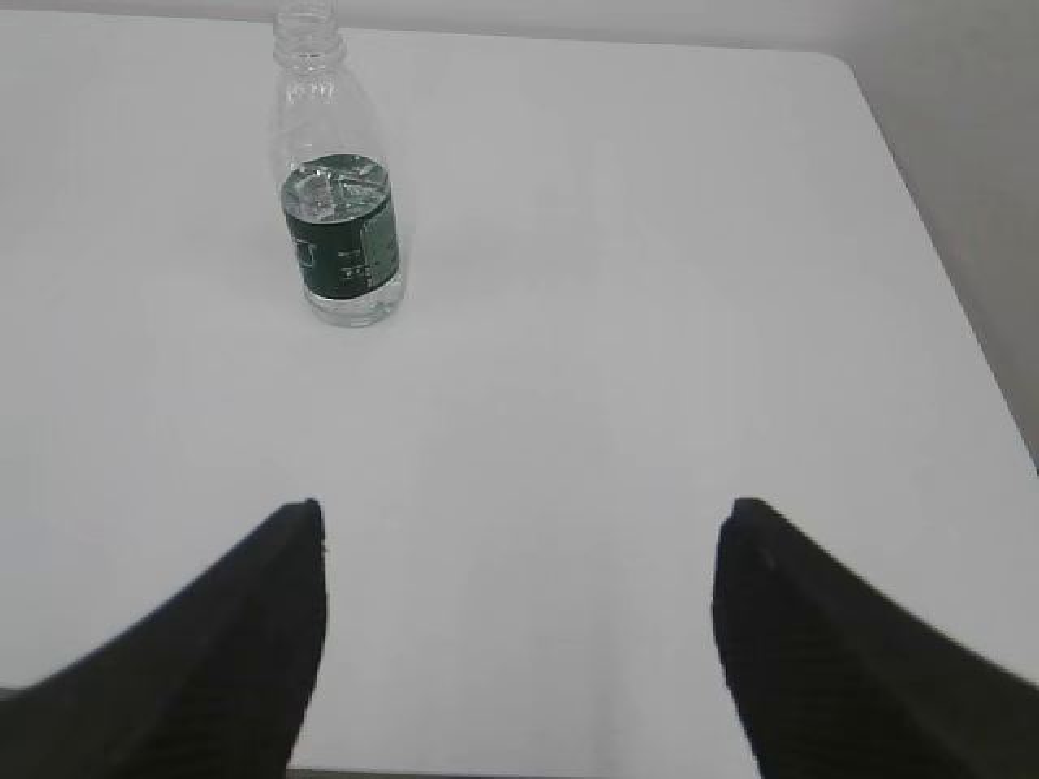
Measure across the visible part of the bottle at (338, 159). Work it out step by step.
Physical size ~ 5.4 cm
Opposite edges: (275, 173), (381, 150)
Size in the image = sqrt((381 - 275)**2 + (173 - 150)**2) = 108 px
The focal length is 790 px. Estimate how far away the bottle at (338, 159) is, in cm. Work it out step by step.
Depth = focal length * physical size / size in the image = 790 * 5.4 / 108 = 39.5 cm
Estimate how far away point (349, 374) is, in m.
0.432
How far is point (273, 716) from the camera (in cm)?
9.6
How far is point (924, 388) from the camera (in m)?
0.447
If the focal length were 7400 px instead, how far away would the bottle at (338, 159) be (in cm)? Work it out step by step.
Depth = focal length * physical size / size in the image = 7400 * 5.4 / 108 = 370.0 cm
